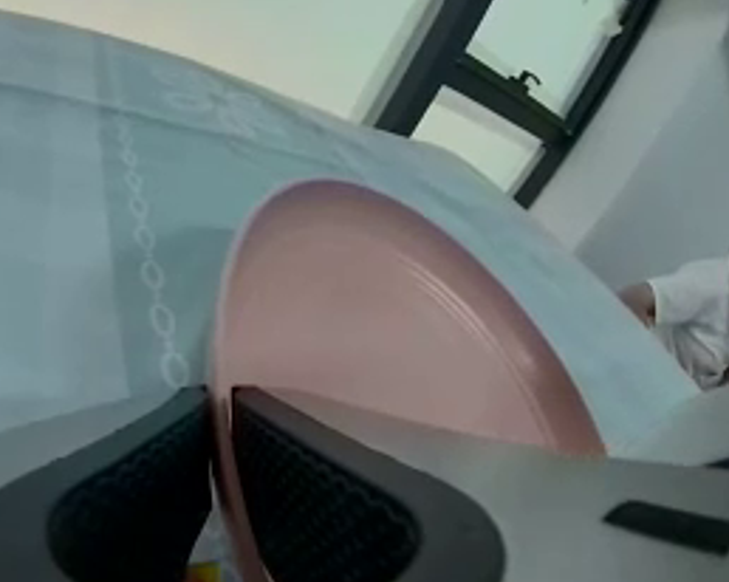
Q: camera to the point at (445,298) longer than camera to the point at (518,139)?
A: no
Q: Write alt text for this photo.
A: A black-fingered gripper grasps the edge of a pink plate over a pale blue patterned tablecloth, with a window behind.
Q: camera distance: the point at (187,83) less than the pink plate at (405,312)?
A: no
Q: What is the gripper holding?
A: The rim of a pink plate.
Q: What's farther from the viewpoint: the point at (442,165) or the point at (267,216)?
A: the point at (442,165)
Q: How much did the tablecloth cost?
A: The photo can't show what the tablecloth cost.
